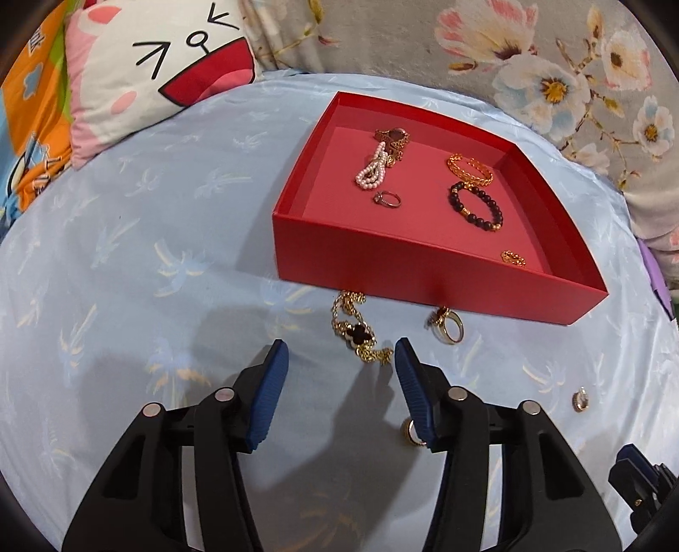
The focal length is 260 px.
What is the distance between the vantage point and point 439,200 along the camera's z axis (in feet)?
0.729

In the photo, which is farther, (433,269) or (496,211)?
(496,211)

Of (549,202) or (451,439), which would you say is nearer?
(451,439)

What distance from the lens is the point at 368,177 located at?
221mm

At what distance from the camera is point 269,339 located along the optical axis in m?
0.129

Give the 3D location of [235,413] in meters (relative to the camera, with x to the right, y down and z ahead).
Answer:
(-0.033, 0.043, 0.069)

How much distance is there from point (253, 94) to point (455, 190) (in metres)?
0.332

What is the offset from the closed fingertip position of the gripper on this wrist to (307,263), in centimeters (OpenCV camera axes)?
(-1.6, -4.1, 0.4)

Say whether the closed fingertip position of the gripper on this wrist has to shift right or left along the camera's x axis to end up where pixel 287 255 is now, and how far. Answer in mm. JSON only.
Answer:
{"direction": "left", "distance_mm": 26}

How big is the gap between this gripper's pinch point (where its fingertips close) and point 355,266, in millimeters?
40

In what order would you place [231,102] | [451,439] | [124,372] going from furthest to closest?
[231,102], [124,372], [451,439]

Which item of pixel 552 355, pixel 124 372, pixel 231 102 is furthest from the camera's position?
pixel 231 102

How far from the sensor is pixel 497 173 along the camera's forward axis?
287 mm

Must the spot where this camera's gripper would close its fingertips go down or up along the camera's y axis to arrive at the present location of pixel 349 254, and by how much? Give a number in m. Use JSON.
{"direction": "up", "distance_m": 0.045}

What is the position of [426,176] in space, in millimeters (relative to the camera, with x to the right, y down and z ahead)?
(89, -102, 244)

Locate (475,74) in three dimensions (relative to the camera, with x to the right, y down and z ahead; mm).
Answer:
(259, -382, 335)

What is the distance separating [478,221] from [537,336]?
0.112 metres

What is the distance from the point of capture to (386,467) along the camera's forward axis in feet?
0.322

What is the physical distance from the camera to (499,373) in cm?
13.2

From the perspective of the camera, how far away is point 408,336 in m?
0.141

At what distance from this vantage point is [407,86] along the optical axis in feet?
1.215

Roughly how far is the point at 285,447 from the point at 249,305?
78 millimetres

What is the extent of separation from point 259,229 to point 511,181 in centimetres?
30.6

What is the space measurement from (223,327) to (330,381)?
63 mm

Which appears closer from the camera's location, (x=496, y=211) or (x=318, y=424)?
(x=318, y=424)

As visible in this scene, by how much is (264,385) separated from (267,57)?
0.601 meters

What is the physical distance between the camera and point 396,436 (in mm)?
108
